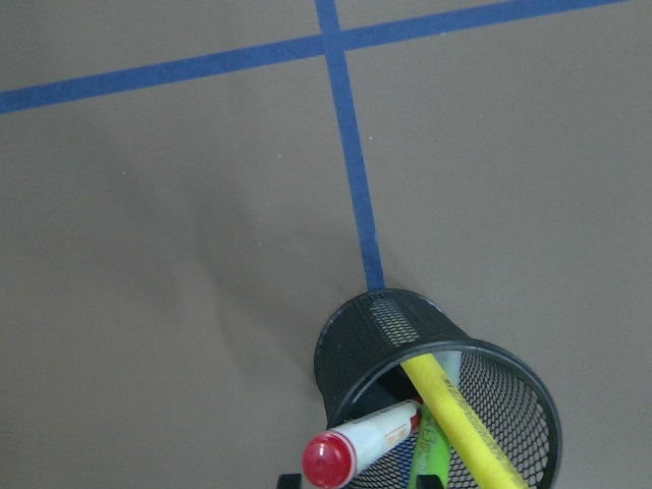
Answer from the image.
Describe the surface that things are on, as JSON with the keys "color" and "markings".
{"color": "grey", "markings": "blue lines that cross"}
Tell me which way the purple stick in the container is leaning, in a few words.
No purple stick; there's a yellow one
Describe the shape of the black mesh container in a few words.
Cylindrical, with a round open top
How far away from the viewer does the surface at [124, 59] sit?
23.4 centimeters.
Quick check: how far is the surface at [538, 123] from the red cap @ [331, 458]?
20.8 centimeters.
